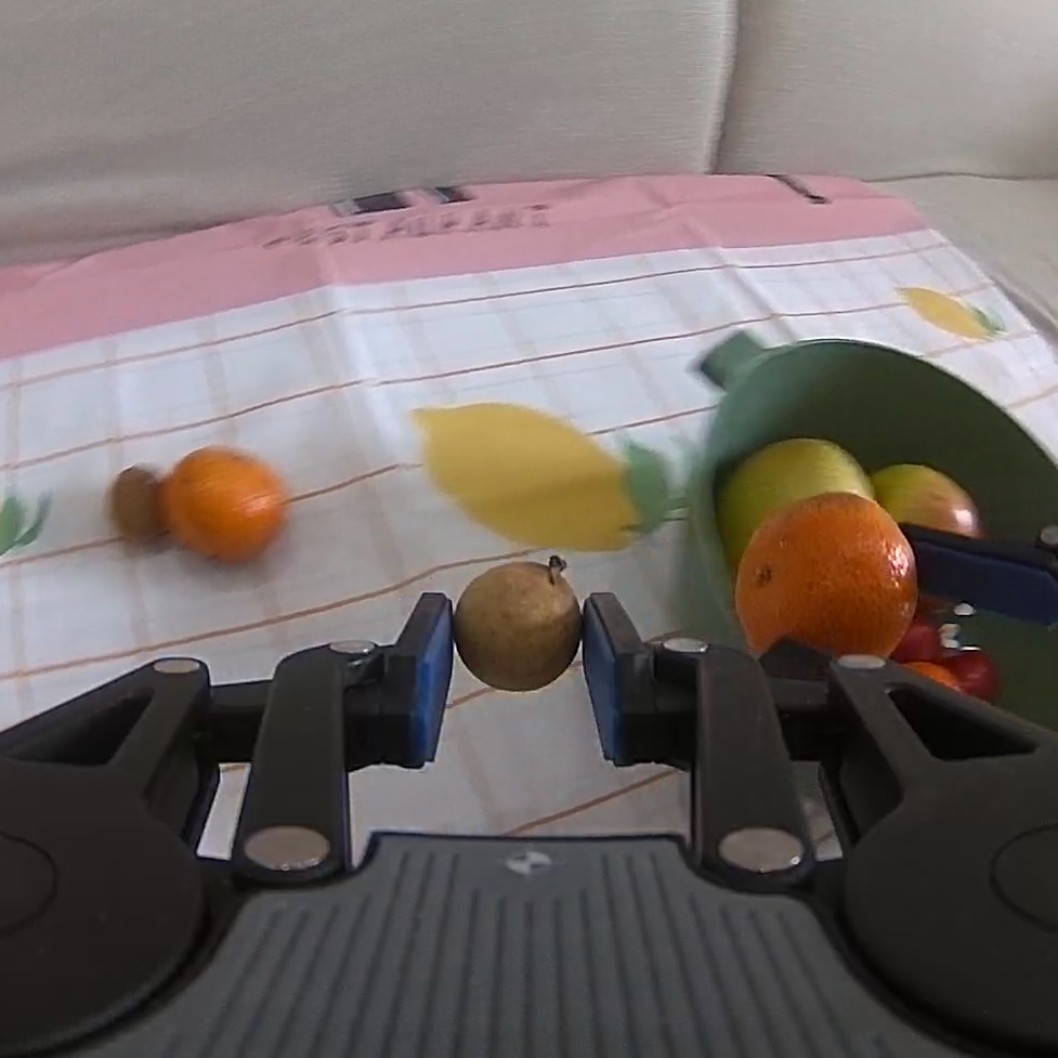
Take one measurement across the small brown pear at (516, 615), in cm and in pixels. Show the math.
Actual size ≈ 2.5 cm
Endpoints: (511, 561), (524, 691)
Size in pixels = sqrt((524 - 511)^2 + (691 - 561)^2) = 131 px
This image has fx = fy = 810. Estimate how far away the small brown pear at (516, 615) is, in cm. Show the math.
Depth = focal length * actual size / size in pixels = 810 * 2.5 / 131 = 15.5 cm
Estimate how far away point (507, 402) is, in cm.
37.0
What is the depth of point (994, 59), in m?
0.669
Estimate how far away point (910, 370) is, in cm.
32.5
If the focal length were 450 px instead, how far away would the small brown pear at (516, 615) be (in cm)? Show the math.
Depth = focal length * actual size / size in pixels = 450 * 2.5 / 131 = 8.6 cm
